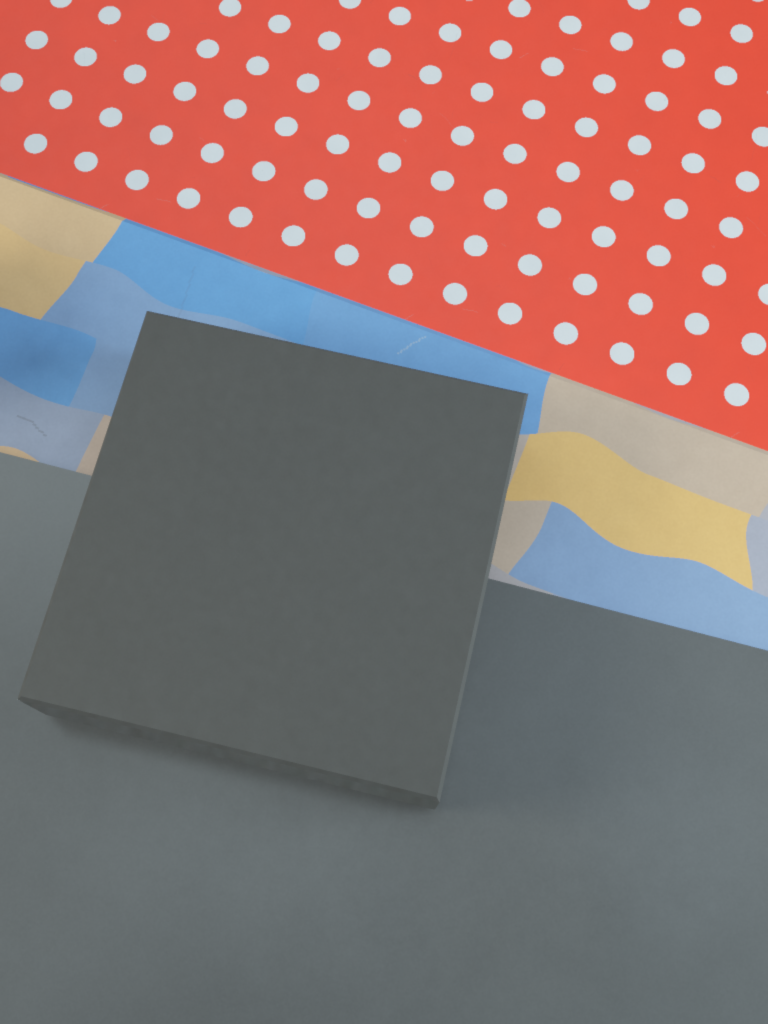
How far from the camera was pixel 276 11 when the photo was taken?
126.8cm

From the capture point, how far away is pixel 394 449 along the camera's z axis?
0.266 metres

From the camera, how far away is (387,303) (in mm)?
1161

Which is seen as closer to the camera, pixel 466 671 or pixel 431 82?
pixel 466 671

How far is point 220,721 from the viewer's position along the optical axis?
0.810 feet

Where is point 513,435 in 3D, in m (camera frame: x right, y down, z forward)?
(0.029, -0.017, 0.267)

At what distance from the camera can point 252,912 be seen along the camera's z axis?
10.16 inches

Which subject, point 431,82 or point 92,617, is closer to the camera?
point 92,617

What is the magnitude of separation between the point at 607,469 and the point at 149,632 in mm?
117

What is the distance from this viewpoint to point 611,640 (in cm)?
27.7

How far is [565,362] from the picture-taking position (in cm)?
114.2

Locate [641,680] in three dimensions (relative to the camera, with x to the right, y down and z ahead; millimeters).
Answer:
(60, 39, 274)

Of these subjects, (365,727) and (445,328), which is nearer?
(365,727)

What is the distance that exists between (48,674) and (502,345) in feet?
3.076

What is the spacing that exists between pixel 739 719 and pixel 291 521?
0.368ft

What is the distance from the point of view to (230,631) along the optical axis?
0.830 feet

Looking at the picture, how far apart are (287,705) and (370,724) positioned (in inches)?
0.70
